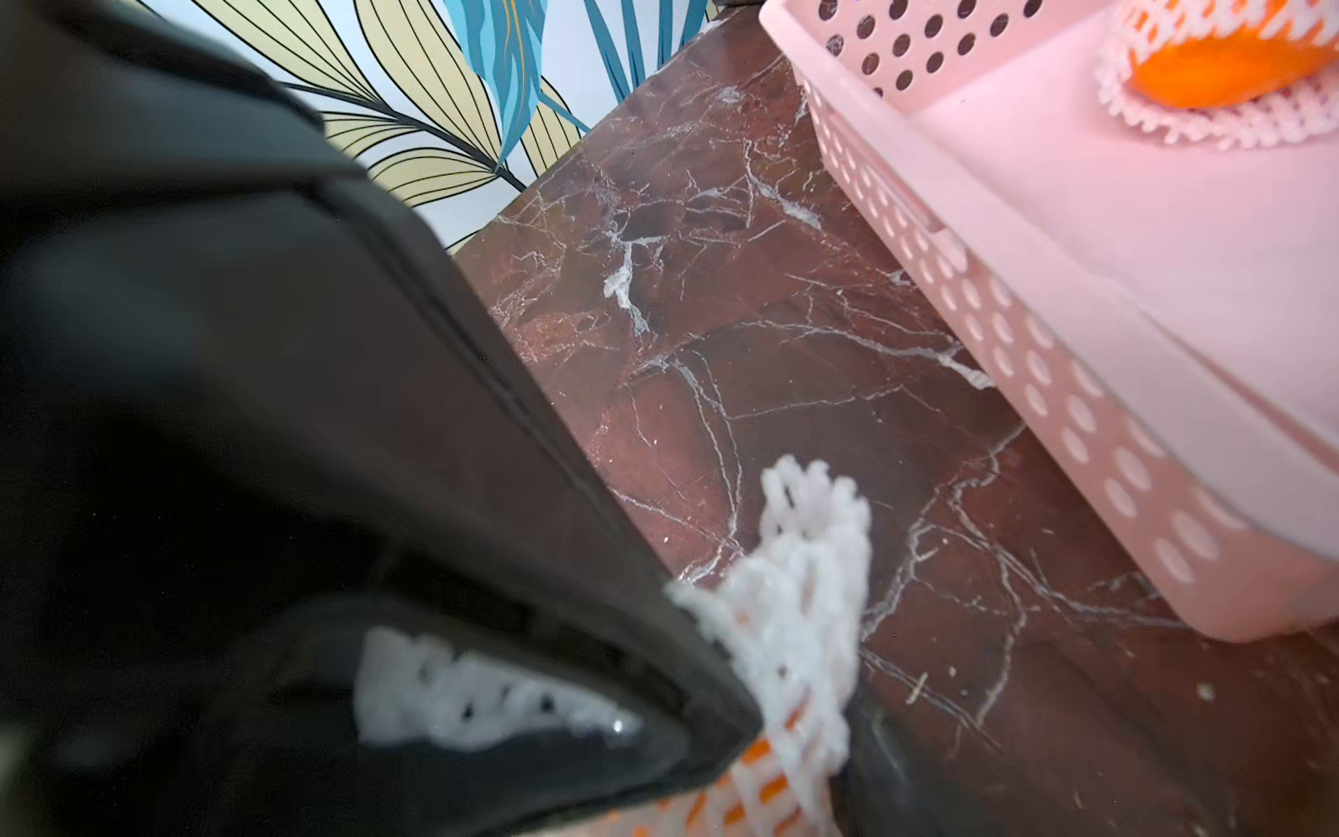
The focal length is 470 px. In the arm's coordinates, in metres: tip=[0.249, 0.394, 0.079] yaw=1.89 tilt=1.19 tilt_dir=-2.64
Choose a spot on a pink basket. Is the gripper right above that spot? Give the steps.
Pink basket: at (1127, 268)
Going straight down, the gripper lands at: (751, 731)
Gap right in the image ≈ 0.149 m
Gap up in the image ≈ 0.116 m
Image right, in the arm's axes = (cos(yaw), sin(yaw)) = (cos(1.89), sin(1.89)) = (-0.314, 0.949)
Image up, in the arm's axes = (-sin(yaw), cos(yaw)) = (-0.949, -0.314)
Move = gap right × image right + gap up × image up = 0.149 × (-0.314, 0.949) + 0.116 × (-0.949, -0.314) = (-0.157, 0.105) m
Target = tip + move = (0.249, 0.394) + (-0.157, 0.105) = (0.092, 0.499) m
Length of the move = √((-0.157)² + 0.105²) = 0.189 m
Lined up (within 0.02 m)? 0.189 ≥ 0.02, so no
